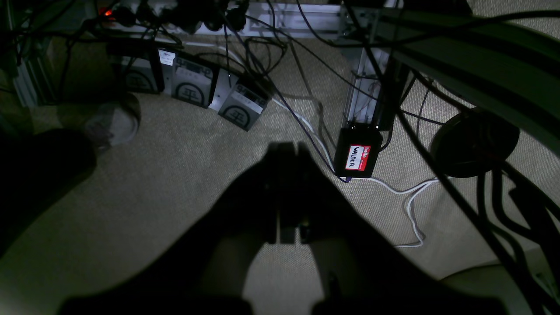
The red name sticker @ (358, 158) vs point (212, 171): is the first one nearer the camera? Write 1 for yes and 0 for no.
1
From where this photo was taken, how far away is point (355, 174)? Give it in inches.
25.0
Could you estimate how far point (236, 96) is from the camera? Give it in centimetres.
58.9
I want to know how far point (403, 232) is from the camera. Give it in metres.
0.850
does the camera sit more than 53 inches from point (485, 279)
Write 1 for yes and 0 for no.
0
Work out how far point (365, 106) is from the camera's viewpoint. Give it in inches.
21.7
